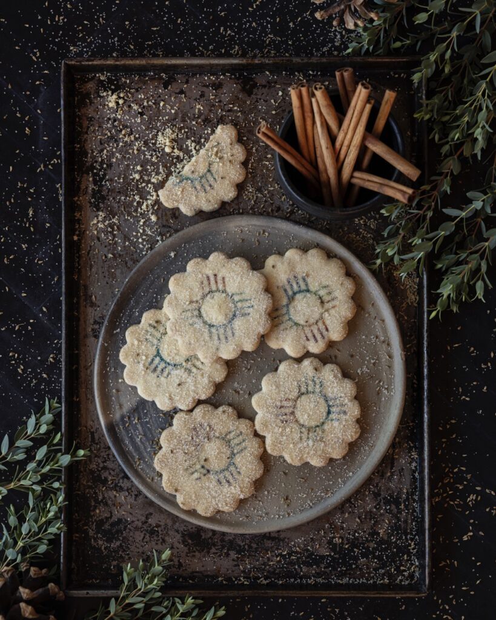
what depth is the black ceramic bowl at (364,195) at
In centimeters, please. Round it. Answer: 56cm.
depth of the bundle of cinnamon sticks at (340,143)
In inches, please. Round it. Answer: 21in.
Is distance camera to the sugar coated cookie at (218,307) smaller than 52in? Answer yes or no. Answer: Yes.
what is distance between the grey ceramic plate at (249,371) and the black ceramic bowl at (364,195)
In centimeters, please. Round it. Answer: 14cm.
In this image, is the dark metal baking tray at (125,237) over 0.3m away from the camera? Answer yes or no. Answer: Yes.
